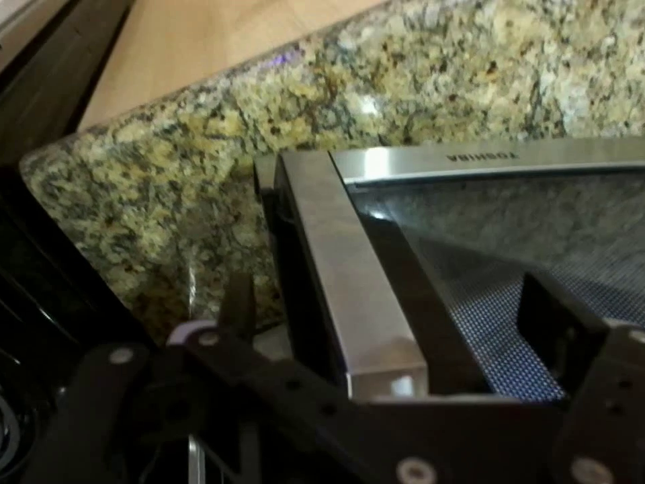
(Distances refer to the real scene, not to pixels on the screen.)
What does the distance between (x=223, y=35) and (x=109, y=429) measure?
0.519 m

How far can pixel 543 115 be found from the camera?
0.385 metres

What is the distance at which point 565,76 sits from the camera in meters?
0.370

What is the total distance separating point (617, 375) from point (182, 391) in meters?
0.090

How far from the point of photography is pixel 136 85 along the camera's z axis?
0.511 metres

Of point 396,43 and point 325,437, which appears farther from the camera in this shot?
point 396,43

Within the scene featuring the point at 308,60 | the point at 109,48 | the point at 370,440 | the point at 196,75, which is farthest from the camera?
the point at 109,48

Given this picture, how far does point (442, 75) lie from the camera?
348 millimetres

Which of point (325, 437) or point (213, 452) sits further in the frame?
point (213, 452)

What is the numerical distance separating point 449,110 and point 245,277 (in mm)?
268

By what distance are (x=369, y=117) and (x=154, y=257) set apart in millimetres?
195

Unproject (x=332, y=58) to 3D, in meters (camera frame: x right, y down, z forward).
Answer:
(0.007, -0.120, 0.325)

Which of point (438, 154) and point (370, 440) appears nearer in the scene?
point (370, 440)

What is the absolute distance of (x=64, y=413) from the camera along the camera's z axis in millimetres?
87

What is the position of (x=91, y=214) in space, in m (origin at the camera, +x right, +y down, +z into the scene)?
(-0.168, -0.020, 0.349)

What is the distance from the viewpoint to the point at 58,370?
1.230 feet

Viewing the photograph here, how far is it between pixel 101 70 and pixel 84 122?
174 mm

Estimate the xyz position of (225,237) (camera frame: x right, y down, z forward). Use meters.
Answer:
(-0.076, -0.003, 0.383)

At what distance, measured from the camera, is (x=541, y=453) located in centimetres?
8.5

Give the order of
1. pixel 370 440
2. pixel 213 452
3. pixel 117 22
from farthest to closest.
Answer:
pixel 117 22, pixel 213 452, pixel 370 440

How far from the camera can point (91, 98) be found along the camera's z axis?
54.2 cm

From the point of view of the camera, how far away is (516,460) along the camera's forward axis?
84mm
